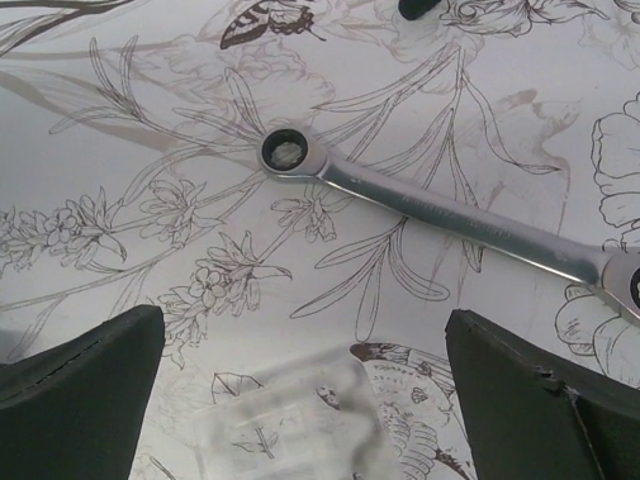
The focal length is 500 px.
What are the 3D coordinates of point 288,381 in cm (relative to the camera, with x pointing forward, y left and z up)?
(25.0, 1.6, -7.2)

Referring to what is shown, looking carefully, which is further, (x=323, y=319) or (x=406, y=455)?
(x=323, y=319)

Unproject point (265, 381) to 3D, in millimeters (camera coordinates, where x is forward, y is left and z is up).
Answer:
(252, 28, -73)

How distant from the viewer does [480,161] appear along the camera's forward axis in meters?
0.273

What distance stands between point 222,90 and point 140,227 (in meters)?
0.097

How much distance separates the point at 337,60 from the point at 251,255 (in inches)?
5.12

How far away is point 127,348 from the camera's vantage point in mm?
119

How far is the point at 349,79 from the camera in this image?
29.9 cm

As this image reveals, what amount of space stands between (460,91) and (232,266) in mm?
163

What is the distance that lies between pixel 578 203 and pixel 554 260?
3.6 cm

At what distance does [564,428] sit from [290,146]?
0.232 metres

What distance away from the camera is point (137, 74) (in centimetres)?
32.0

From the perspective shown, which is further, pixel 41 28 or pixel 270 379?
pixel 41 28

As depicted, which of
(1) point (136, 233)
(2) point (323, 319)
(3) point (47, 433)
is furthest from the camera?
(1) point (136, 233)

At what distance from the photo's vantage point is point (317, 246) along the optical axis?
27.0 centimetres

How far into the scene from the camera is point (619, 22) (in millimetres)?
289

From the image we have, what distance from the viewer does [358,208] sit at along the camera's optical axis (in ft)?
0.898

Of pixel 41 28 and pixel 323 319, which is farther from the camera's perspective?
pixel 41 28

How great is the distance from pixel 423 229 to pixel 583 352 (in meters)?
0.097

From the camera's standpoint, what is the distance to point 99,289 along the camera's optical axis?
0.278 m

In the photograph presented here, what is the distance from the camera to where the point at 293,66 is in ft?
1.006

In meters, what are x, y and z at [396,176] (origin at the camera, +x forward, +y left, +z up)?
(0.277, -0.042, 0.035)

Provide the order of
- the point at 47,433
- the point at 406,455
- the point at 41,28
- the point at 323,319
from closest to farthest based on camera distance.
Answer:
1. the point at 47,433
2. the point at 406,455
3. the point at 323,319
4. the point at 41,28
